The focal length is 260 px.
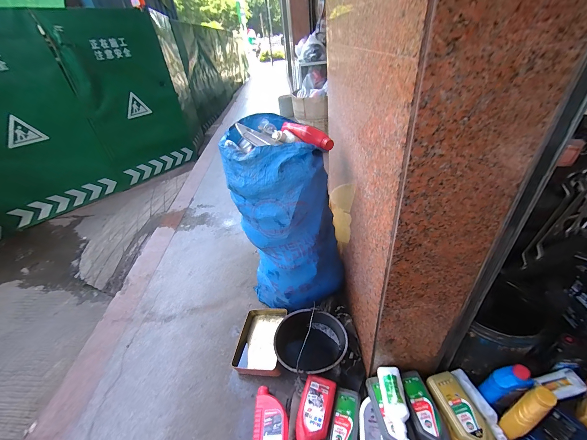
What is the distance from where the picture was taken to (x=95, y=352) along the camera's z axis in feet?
4.13

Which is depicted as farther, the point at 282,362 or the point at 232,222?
the point at 232,222

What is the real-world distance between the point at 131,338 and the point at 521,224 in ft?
5.31

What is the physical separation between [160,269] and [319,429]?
4.360 ft

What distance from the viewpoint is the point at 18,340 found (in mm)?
1590

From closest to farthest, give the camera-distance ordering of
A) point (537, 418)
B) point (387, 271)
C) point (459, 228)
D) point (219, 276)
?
point (459, 228) → point (387, 271) → point (537, 418) → point (219, 276)

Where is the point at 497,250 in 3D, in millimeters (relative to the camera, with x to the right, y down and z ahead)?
(477, 71, 609)

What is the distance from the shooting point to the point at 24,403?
4.163 feet

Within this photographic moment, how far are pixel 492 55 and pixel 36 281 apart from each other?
300.4cm

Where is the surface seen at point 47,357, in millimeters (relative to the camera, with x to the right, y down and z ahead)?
(-1447, 810, 1529)

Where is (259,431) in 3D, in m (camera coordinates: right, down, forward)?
(-0.118, 0.732, 0.901)

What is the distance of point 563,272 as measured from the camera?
94.3 cm

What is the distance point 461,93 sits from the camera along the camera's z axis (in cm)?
40.0

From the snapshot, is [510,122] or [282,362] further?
[282,362]

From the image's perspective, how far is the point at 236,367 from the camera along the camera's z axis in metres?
1.13

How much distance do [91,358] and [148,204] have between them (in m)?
1.58

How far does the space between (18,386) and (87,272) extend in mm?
814

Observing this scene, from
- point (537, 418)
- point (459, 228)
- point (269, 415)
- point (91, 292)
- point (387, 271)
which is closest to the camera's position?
point (459, 228)

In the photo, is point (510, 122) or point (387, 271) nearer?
point (510, 122)

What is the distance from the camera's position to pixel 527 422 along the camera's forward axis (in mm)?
758

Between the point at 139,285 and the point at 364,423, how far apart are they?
1.42 meters

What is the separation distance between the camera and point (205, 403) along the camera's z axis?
1037 mm

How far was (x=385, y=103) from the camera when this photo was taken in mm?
525
